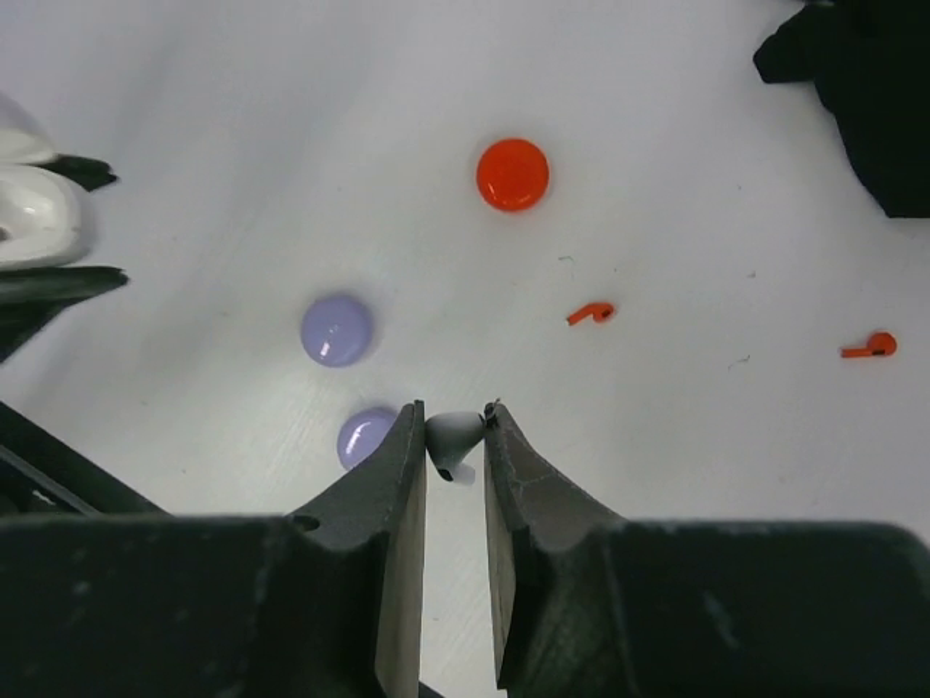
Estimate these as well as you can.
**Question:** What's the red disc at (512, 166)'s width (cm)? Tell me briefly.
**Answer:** The width of the red disc at (512, 166) is 4.7 cm.

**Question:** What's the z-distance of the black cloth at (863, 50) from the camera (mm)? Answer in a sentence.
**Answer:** The black cloth at (863, 50) lies at roughly 324 mm from the camera.

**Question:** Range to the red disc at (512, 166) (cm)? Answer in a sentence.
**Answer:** From where the picture was taken, the red disc at (512, 166) is about 37.7 cm away.

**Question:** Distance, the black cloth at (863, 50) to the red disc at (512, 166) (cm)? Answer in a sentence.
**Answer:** The direct distance between the black cloth at (863, 50) and the red disc at (512, 166) works out to 21.2 cm.

